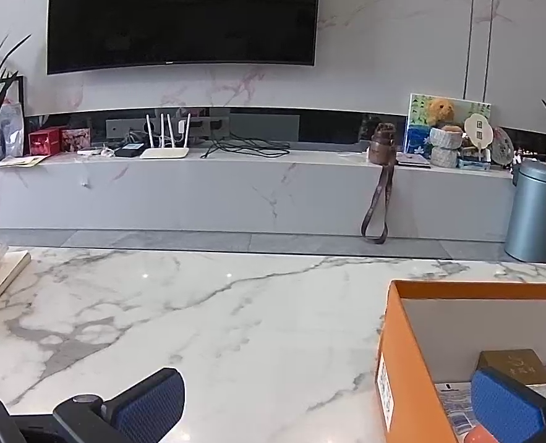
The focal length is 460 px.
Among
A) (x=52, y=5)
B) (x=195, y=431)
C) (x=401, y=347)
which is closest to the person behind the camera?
(x=401, y=347)

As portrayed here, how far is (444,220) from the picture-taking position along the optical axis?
73.63 inches

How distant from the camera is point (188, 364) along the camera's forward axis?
0.443 meters

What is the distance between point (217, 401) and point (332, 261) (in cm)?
34.0

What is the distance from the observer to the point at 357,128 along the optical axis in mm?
2065

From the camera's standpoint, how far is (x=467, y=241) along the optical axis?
187.8cm

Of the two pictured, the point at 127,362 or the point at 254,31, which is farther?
the point at 254,31

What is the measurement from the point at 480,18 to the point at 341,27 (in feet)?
2.101

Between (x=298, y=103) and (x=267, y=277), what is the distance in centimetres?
148.7

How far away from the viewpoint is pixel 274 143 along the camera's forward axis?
2.074m

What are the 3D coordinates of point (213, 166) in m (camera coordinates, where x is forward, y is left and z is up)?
(1.836, 0.241, 0.221)

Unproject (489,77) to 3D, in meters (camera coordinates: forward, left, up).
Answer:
(1.892, -0.973, 0.686)

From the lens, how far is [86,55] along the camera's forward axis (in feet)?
6.066

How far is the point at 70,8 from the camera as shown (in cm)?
177.3

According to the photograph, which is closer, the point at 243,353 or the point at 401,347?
the point at 401,347

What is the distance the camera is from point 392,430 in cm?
31.4

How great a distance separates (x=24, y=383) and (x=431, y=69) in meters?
1.970

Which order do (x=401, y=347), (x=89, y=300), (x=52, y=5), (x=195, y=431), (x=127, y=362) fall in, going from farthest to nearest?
(x=52, y=5), (x=89, y=300), (x=127, y=362), (x=195, y=431), (x=401, y=347)

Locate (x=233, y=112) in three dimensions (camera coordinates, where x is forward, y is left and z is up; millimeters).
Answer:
(2045, 184, 490)

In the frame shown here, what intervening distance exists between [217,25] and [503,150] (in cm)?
137.9

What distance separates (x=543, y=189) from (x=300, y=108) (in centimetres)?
107.9

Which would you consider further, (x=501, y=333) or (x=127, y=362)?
(x=127, y=362)

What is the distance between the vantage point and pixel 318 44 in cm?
189.9
